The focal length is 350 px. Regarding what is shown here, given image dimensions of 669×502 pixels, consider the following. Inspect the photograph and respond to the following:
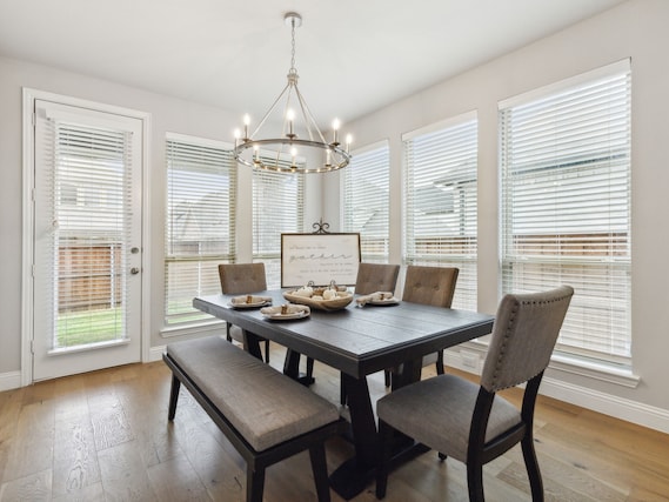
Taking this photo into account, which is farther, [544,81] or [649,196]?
[544,81]

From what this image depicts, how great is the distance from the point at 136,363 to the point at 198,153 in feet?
7.41

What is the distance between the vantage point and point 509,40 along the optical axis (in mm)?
2689

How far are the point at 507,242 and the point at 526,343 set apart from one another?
1895 mm

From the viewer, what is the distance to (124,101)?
3.40 meters

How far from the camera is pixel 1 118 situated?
113 inches

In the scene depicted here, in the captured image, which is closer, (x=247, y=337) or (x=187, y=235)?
(x=247, y=337)

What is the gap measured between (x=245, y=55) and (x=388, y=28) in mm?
1187

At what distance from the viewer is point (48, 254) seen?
3.07 metres

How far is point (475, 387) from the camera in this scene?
5.45 feet

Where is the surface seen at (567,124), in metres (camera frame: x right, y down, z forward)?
(1.73, -0.94, 2.58)

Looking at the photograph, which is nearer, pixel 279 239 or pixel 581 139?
pixel 581 139

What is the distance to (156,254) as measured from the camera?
3586 millimetres

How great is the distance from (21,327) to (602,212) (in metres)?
4.62

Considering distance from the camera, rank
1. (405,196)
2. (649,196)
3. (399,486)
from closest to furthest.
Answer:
(399,486)
(649,196)
(405,196)

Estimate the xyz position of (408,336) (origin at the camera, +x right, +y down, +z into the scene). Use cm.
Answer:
(34, 39, 159)

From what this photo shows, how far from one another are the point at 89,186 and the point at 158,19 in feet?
5.43

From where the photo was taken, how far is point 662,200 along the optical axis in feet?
7.11

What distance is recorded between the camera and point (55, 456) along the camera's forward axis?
1.95 m

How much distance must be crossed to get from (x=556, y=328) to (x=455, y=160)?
225 centimetres

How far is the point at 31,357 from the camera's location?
2.99 m

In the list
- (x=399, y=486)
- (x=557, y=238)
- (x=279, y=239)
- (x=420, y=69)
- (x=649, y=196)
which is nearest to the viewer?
(x=399, y=486)

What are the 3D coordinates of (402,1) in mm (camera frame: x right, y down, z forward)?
(439, -1603, 2248)
